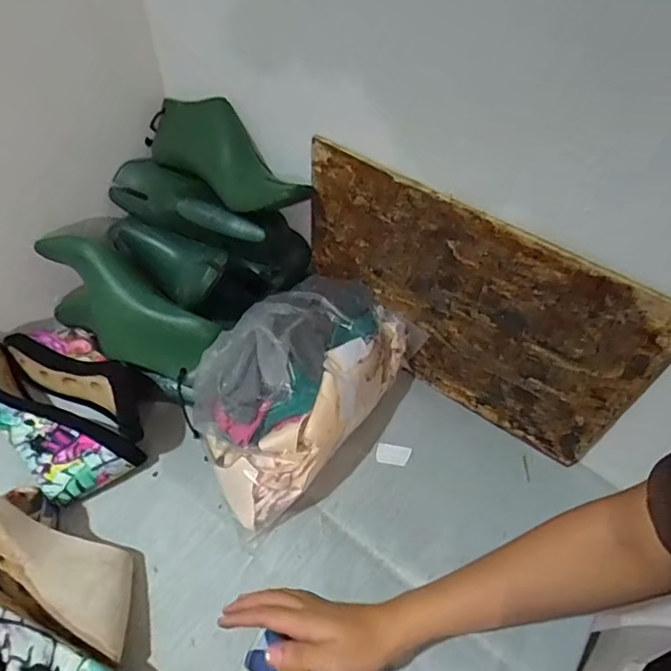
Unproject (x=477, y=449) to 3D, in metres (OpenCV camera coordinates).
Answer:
(0.163, 0.130, 0.600)

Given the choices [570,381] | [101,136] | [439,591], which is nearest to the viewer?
[439,591]

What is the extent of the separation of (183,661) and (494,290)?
0.434 metres

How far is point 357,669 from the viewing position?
394mm

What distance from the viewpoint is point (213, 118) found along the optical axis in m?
0.585

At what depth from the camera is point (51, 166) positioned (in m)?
0.570

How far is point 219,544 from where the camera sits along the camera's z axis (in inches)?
20.53

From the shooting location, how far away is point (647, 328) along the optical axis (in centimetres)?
41.5

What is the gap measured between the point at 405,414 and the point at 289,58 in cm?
39.4

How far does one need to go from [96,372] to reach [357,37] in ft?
1.437

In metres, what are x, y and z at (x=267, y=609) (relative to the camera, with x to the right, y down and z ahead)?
(-0.057, 0.227, 0.434)

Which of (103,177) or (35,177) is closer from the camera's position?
(35,177)

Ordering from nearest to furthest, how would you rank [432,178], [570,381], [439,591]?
[439,591] → [570,381] → [432,178]

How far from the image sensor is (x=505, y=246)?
452 mm

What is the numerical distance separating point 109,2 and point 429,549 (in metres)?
0.652

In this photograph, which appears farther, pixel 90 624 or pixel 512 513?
pixel 512 513

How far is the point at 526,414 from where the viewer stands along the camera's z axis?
0.565 meters

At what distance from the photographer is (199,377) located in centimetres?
53.4

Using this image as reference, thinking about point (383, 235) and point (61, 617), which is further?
point (383, 235)

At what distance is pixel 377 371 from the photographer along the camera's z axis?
56.7 centimetres

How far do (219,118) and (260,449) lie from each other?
36.3 cm

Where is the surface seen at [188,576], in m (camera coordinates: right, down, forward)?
(-0.142, 0.232, 0.505)

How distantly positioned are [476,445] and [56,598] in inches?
17.16
